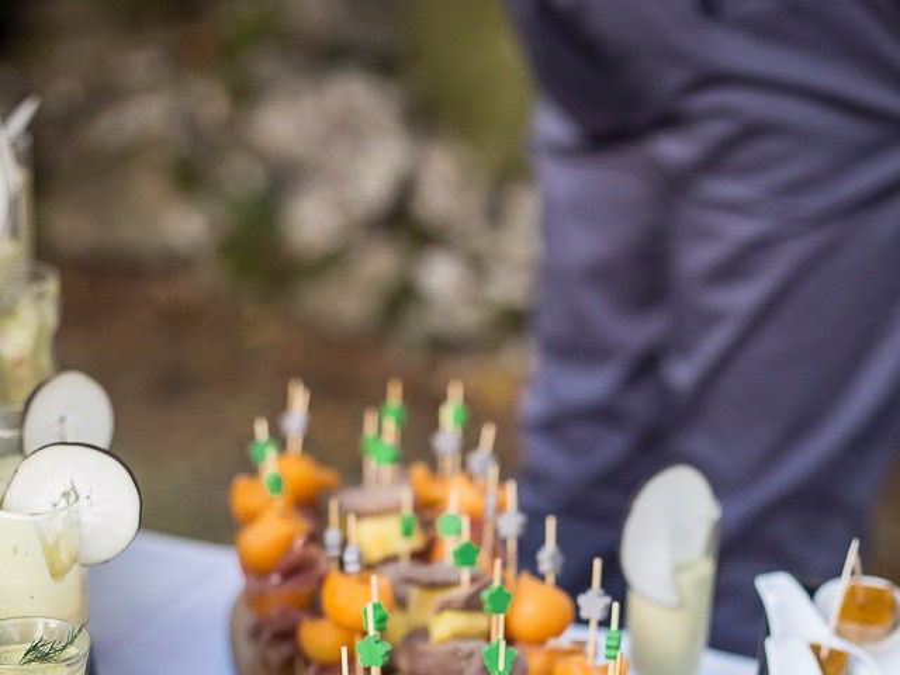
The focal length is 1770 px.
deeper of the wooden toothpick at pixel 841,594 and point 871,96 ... point 871,96
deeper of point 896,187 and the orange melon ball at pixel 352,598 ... point 896,187
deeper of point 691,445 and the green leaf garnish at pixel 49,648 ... point 691,445
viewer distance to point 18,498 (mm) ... 736
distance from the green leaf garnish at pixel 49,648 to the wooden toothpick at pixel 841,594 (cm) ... 33
